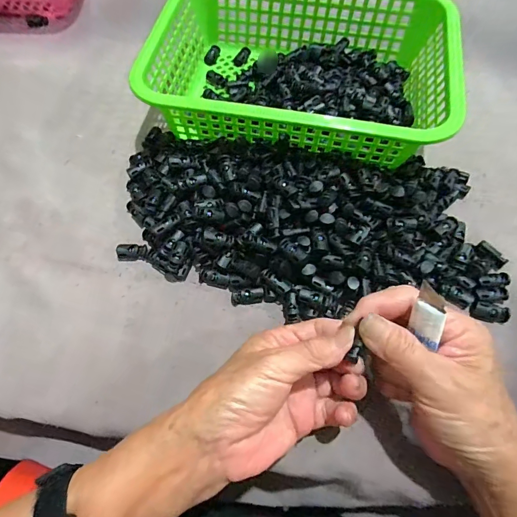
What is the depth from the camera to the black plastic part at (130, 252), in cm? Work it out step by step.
Opposite edges: (115, 252), (148, 252)
Real span across the line of sight ≈ 3.0 cm
Span in the image = 148 - 115 = 33 px
Focal length ≈ 380 px
Depth = focal length · real span / span in the image = 380 · 3.0 / 33 = 34.5 cm
